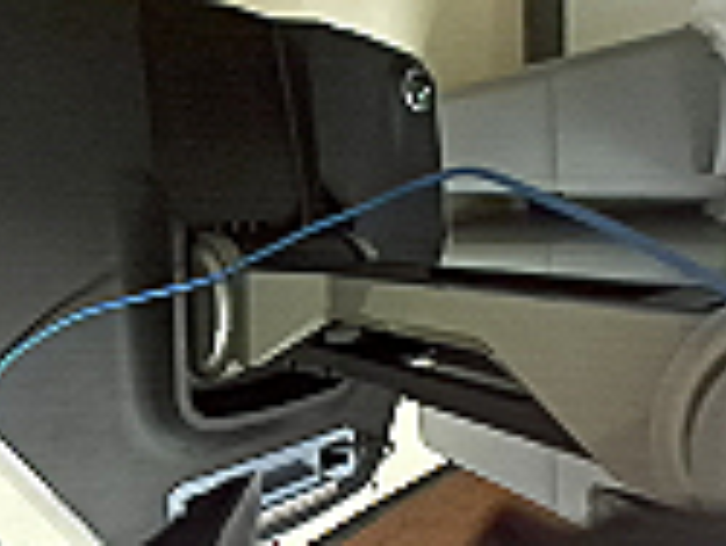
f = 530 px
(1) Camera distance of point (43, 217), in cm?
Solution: I'd estimate 39.1 cm.
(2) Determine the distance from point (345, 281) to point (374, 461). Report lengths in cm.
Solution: Approximately 36.1 cm.
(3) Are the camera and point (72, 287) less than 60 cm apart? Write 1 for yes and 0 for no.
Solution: 1
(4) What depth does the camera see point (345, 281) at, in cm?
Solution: Roughly 33.8 cm from the viewpoint.
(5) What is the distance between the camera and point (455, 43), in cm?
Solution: 121.6 cm from the camera.
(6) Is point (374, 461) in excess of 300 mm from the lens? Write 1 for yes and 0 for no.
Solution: 1
